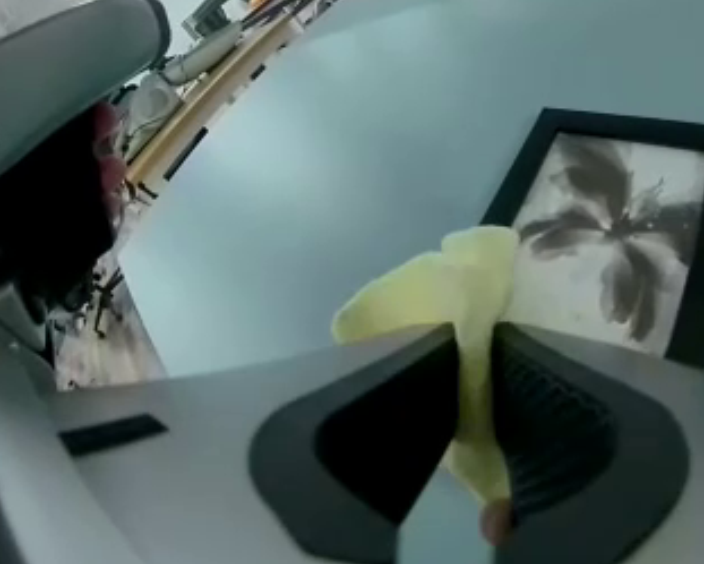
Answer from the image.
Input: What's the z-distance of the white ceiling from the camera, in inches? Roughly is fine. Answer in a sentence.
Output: I don't see any white ceiling in this image.
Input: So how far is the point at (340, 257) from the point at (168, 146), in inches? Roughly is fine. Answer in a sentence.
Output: The actual distance between the point at (340, 257) and the point at (168, 146) is close to 41 inches.
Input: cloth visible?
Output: yes
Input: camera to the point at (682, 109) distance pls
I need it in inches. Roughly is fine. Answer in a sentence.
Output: The photo places the point at (682, 109) at a depth of 4 inches.
